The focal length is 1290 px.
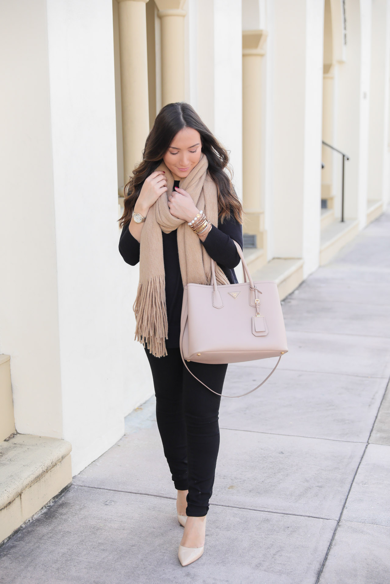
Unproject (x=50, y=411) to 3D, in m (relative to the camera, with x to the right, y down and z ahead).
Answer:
(-0.69, 0.57, 6.15)

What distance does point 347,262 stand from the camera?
18453mm

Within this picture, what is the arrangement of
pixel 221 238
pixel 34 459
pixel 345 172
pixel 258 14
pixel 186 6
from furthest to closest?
pixel 345 172 → pixel 258 14 → pixel 186 6 → pixel 34 459 → pixel 221 238

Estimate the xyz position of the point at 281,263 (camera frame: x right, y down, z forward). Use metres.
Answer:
(1.05, -0.35, 15.59)

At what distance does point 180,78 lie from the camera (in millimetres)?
9641

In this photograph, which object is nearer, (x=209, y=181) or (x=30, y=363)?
(x=209, y=181)

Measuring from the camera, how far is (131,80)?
27.8 feet

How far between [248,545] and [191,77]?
17.8 feet

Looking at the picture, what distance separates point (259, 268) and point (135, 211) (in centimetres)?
1008

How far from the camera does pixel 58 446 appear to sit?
6.04 meters

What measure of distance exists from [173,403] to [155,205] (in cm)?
90

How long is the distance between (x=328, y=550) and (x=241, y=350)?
109 centimetres

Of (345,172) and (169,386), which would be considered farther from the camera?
(345,172)

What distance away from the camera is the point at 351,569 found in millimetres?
4961

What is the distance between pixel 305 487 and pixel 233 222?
1.83m

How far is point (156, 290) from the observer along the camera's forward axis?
4.81 metres

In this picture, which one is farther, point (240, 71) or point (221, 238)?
point (240, 71)

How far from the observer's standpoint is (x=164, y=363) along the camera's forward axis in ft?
16.5

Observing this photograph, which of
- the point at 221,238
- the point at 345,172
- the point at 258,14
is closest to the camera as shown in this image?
the point at 221,238

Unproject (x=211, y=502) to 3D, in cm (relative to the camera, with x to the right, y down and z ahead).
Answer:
(8, 98, 596)

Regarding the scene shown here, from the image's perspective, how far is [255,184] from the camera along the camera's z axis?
15.0 metres

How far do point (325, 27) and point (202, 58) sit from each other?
1224cm

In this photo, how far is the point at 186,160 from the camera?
4.69 m
